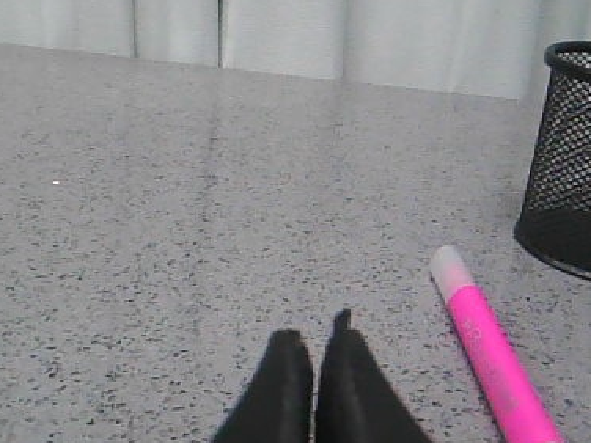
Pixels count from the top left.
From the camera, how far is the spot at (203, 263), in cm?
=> 34.4 cm
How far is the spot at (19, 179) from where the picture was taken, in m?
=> 0.407 m
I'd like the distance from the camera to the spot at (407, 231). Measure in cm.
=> 39.1 cm
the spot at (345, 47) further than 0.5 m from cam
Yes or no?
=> Yes
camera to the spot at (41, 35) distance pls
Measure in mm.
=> 649 mm
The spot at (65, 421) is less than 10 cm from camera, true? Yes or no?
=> No
